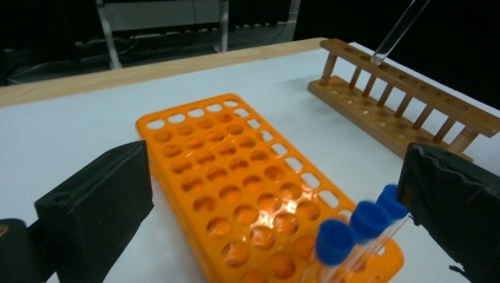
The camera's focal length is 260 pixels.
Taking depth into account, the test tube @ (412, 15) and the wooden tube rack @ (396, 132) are 148 mm apart.
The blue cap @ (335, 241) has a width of 15 mm.
